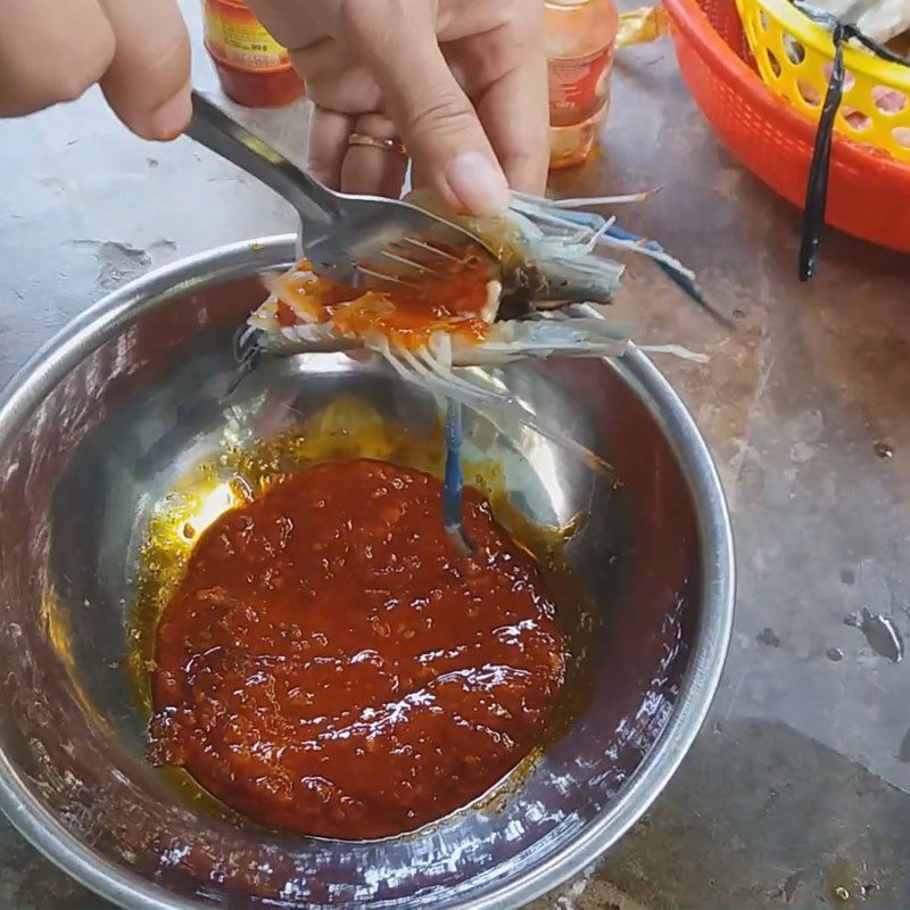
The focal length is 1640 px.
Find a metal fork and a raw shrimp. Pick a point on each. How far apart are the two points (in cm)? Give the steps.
Metal fork: at (344, 217), depth ≈ 46.3 cm
Raw shrimp: at (470, 316), depth ≈ 45.0 cm
Gap in the image plane ≈ 4.6 cm
Depth gap = 46.3 - 45.0 = 1.3 cm
Total distance = √(gap in the image plane² + depth gap²) = √(4.6² + 1.3²) = 4.8 cm
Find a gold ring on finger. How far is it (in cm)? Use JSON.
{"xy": [378, 143], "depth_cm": 53.4}
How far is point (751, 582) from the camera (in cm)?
53.2
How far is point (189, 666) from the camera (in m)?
0.50
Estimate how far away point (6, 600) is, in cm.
47.6
